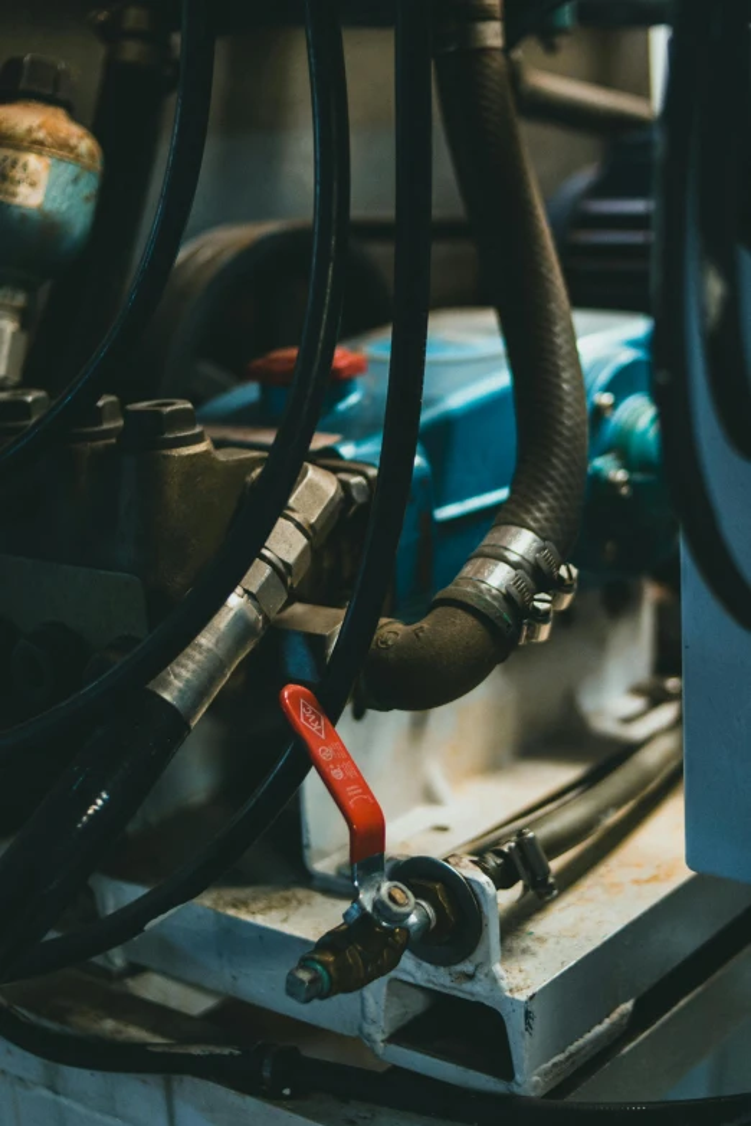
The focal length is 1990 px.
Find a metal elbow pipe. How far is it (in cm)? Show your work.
Position in the image: (430, 660)
Edges: (363, 686), (498, 634)
Size in pixels = sqrt((498 - 363)^2 + (686 - 634)^2) = 145 px
Actual size ≈ 8.1 cm
Distance = focal length * actual size / size in pixels = 1990 * 8.1 / 145 = 111.2 cm
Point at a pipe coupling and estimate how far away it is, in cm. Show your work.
Position in the image: (253, 596)
Edges: (179, 711), (334, 478)
Size in pixels = sqrt((334 - 179)^2 + (711 - 478)^2) = 280 px
Actual size ≈ 15.6 cm
Distance = focal length * actual size / size in pixels = 1990 * 15.6 / 280 = 110.9 cm
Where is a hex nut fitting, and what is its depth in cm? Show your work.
Position in the image: (161, 424)
Edges: (124, 427), (202, 427)
Size in pixels = 202 - 124 = 78 px
Actual size ≈ 4.4 cm
Distance = focal length * actual size / size in pixels = 1990 * 4.4 / 78 = 112.3 cm
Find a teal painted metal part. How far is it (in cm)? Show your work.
Position in the image: (491, 445)
Edges: (202, 414), (659, 466)
Size in pixels = sqrt((659 - 202)^2 + (466 - 414)^2) = 460 px
Actual size ≈ 31.9 cm
Distance = focal length * actual size / size in pixels = 1990 * 31.9 / 460 = 138.0 cm
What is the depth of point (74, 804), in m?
1.034
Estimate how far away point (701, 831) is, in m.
1.089
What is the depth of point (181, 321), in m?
1.428
